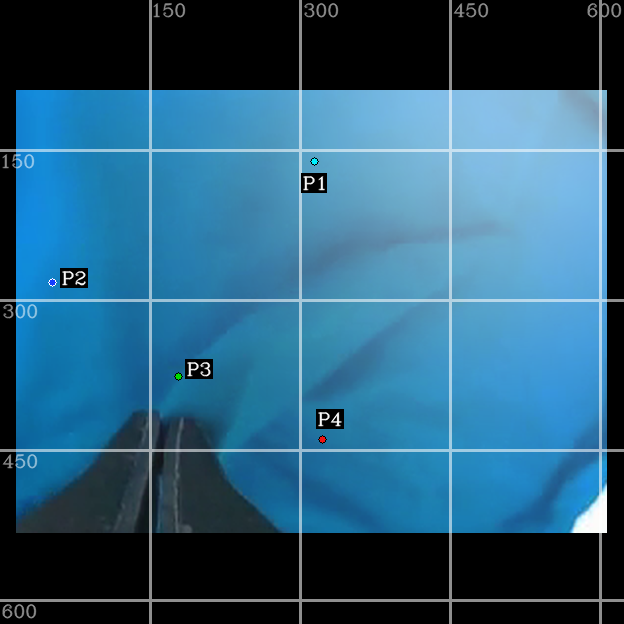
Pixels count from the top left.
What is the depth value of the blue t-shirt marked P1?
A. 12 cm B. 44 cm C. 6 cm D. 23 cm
D.
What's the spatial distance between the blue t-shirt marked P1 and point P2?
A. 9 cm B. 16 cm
A.
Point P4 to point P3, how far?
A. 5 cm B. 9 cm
A.
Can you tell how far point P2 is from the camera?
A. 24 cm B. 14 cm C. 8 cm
A.
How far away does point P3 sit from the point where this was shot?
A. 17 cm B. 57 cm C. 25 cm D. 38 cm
C.
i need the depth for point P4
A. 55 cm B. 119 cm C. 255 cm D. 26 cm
D.
